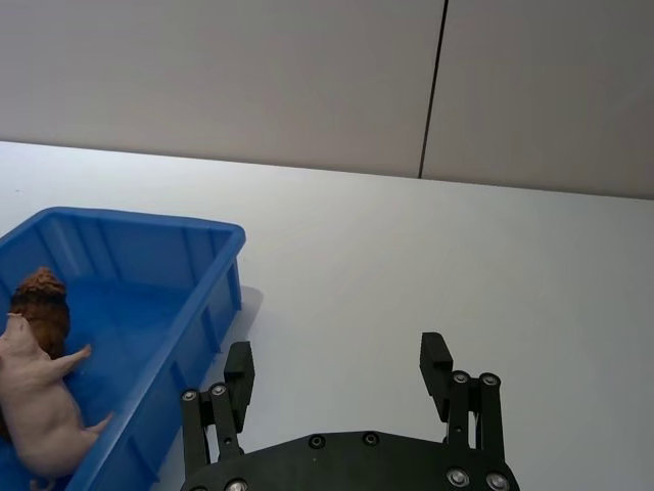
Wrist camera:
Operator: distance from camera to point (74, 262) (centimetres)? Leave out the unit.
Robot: 35.2
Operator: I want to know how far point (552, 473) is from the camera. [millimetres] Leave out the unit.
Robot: 236
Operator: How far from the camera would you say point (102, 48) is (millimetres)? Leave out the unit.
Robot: 520
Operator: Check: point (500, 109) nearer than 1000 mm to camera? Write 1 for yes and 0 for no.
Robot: 1
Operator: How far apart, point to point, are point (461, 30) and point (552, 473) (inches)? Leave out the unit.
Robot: 16.6
